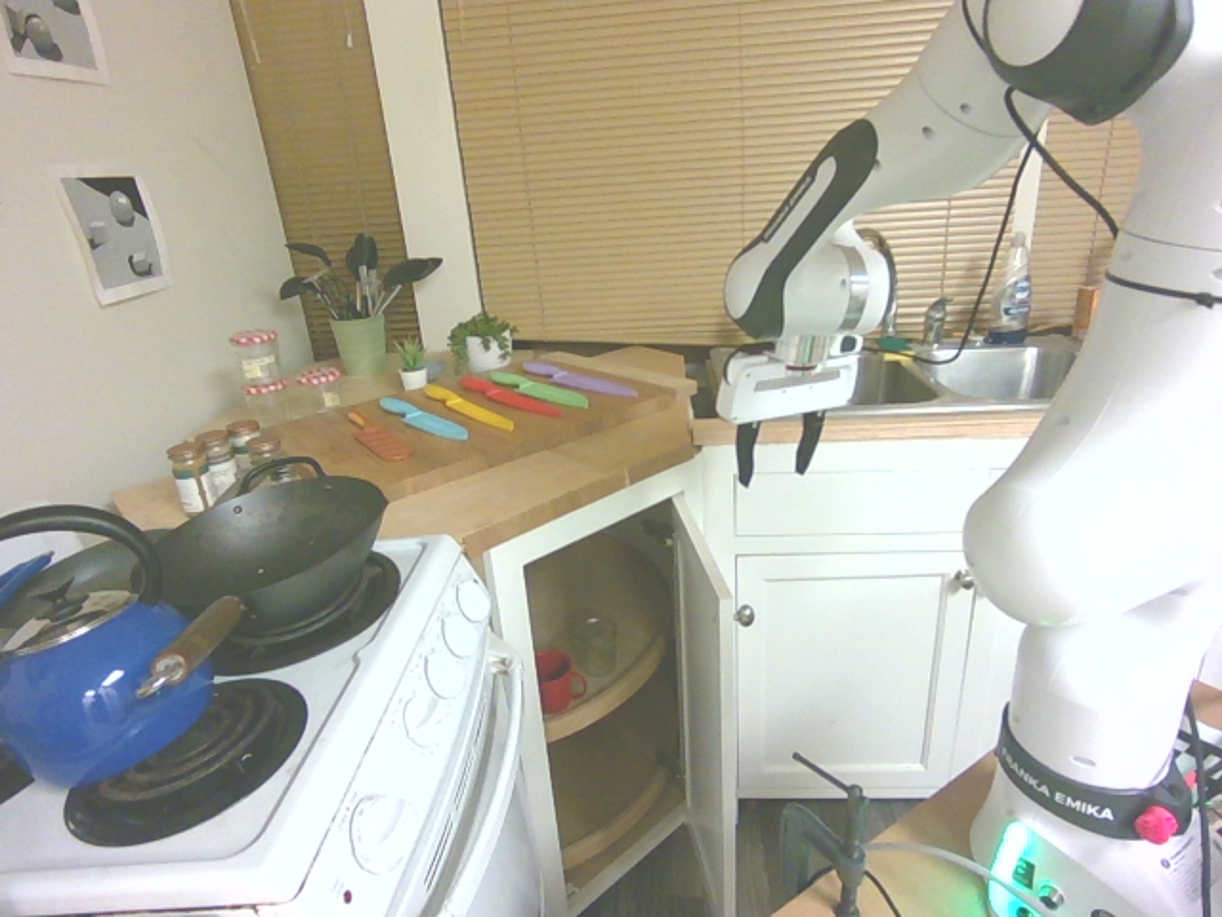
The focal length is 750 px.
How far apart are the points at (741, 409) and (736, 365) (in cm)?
5.5
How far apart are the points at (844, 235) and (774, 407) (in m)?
0.225
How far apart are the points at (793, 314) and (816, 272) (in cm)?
4.8
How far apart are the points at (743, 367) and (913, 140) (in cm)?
34.4
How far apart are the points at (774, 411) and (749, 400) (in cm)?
4.7
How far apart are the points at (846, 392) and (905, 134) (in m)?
0.432
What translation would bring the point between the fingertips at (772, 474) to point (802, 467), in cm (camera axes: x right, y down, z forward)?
4.3, -1.0, 0.4
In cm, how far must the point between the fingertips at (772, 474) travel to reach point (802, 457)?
4.8
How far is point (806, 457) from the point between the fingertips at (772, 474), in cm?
5.2
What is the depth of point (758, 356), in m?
0.918
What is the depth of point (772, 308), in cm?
76.7
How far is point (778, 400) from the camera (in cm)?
94.3
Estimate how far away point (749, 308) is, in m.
0.775
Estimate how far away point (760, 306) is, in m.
0.766
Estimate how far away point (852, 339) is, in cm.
93.6
